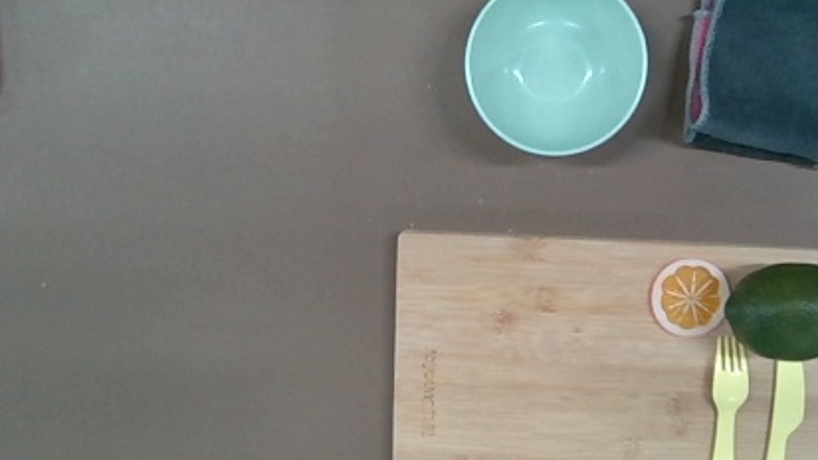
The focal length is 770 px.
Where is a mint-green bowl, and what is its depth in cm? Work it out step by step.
Position in the image: (555, 50)
Opposite edges: (466, 63), (646, 63)
Span in pixels = 646 − 466 = 180 px
True span ≈ 12.2 cm
Distance from the camera = focal length × true span ÷ span in pixels = 770 × 12.2 ÷ 180 = 52.2 cm
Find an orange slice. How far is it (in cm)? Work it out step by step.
Position in the image: (692, 288)
Opposite edges: (689, 260), (689, 336)
Span in pixels = 336 − 260 = 76 px
True span ≈ 5.5 cm
Distance from the camera = focal length × true span ÷ span in pixels = 770 × 5.5 ÷ 76 = 55.7 cm
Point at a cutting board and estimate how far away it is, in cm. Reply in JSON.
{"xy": [547, 401], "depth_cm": 57.4}
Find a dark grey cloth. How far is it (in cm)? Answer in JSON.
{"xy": [775, 68], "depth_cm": 53.4}
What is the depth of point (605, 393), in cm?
57.1
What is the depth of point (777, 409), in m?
0.565
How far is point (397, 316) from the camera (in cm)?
57.2
